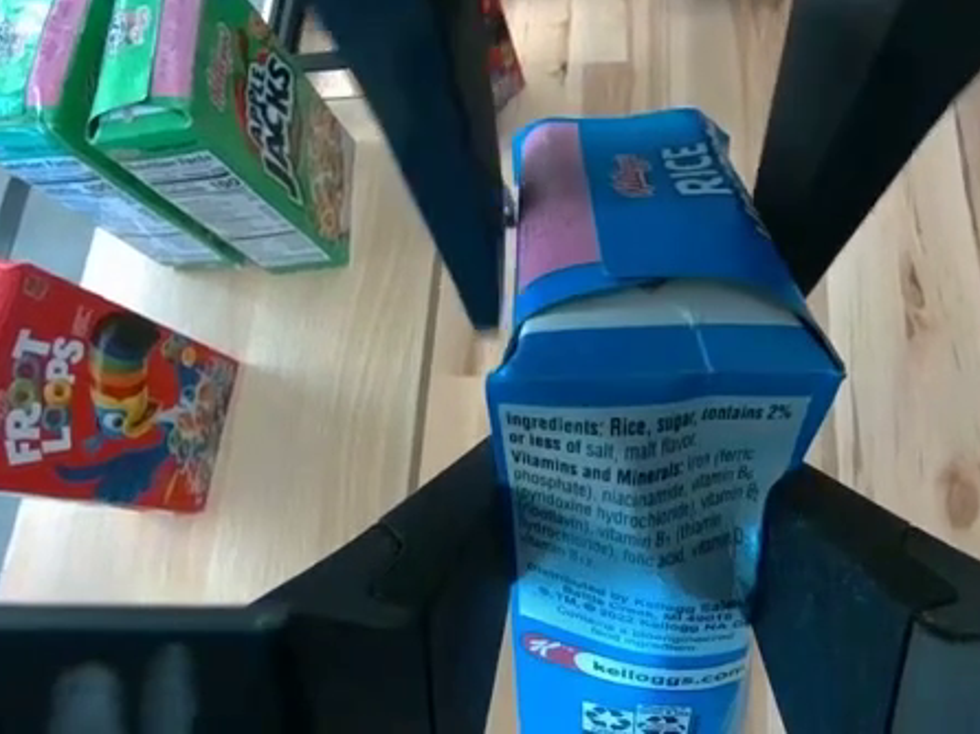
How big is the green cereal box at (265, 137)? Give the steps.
Actual size ~ 12.2 cm
Opposite edges: (112, 21), (348, 201)
Size in the image = sqrt((348 - 112)**2 + (201 - 21)**2) = 297 px
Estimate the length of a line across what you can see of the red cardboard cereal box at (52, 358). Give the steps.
Actual size ~ 7.2 cm
Opposite edges: (34, 492), (64, 281)
Size in the image = sqrt((64 - 34)**2 + (492 - 281)**2) = 213 px
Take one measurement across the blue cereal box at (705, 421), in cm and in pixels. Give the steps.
Actual size ~ 3.8 cm
Opposite edges: (493, 421), (820, 421)
Size in the image = 820 - 493 = 327 px
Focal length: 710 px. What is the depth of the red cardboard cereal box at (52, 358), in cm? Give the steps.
Depth = focal length * actual size / size in the image = 710 * 7.2 / 213 = 24.0 cm
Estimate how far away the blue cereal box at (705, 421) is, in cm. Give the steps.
Depth = focal length * actual size / size in the image = 710 * 3.8 / 327 = 8.3 cm
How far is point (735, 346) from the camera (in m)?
0.077
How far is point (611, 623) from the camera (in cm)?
9.7
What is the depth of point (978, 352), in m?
0.423
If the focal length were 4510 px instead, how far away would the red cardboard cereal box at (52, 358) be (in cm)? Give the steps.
Depth = focal length * actual size / size in the image = 4510 * 7.2 / 213 = 152.5 cm
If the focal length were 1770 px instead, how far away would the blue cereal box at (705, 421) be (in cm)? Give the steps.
Depth = focal length * actual size / size in the image = 1770 * 3.8 / 327 = 20.6 cm
